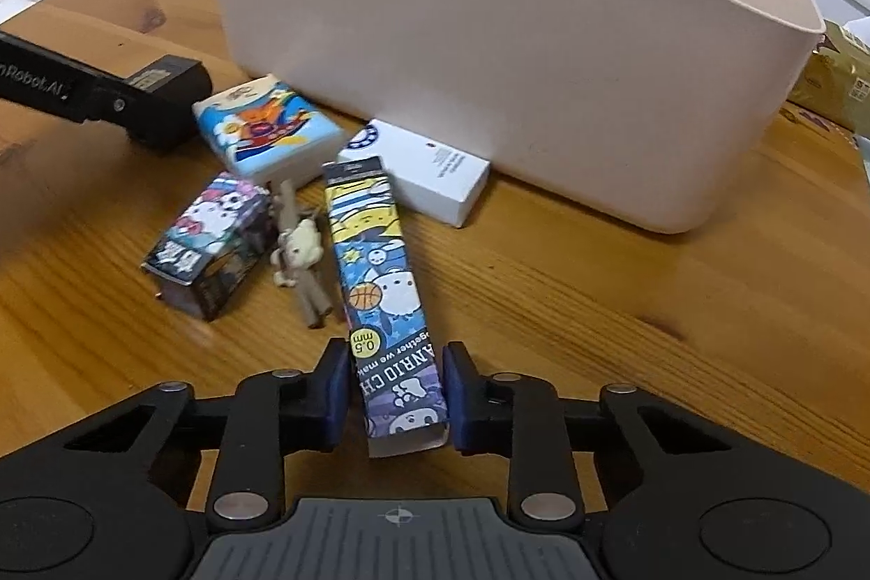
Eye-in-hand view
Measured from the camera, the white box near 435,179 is 21.2 cm away.
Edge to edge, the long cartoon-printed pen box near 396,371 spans 2.0 cm.
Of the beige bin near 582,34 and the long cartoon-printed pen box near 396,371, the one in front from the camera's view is the long cartoon-printed pen box.
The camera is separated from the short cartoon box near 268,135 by 21.4 cm.
